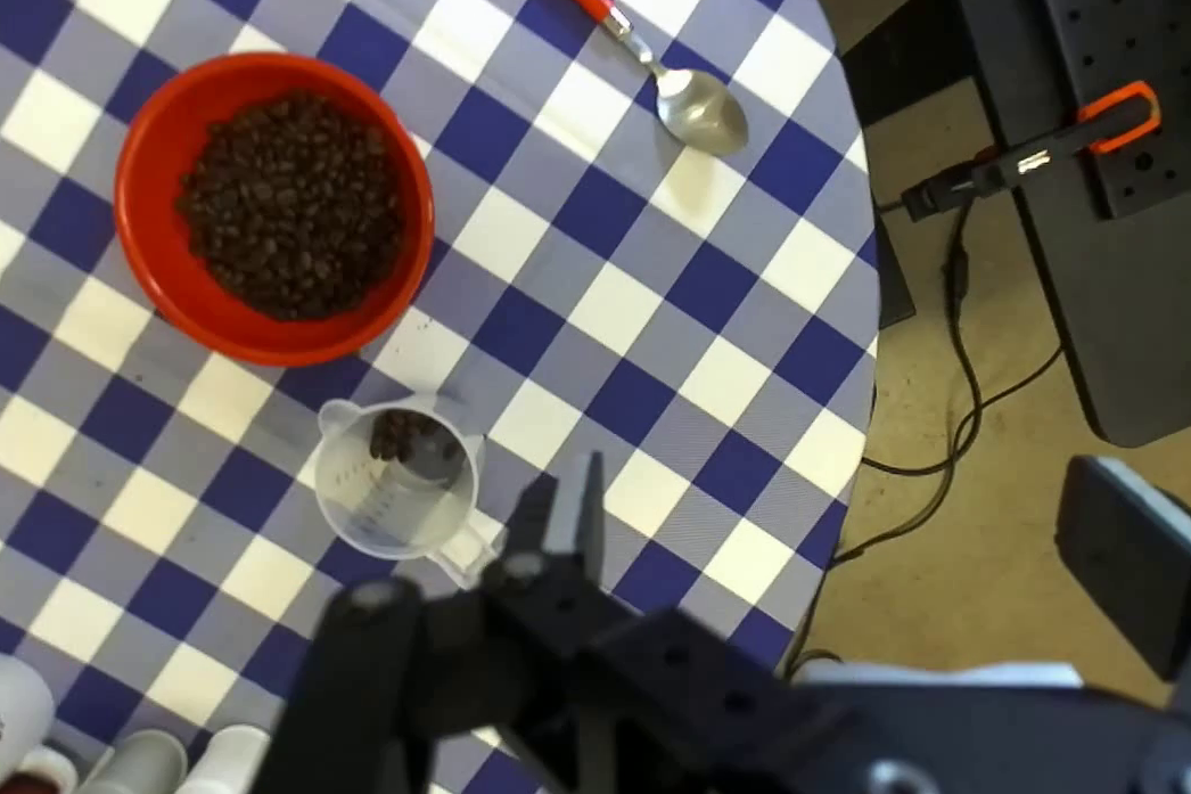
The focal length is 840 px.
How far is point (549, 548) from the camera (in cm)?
12.5
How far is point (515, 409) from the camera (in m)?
0.52
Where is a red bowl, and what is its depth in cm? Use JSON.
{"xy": [154, 212], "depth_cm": 44.5}
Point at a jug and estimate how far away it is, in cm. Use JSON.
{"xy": [379, 507], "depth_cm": 49.7}
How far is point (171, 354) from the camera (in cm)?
50.1
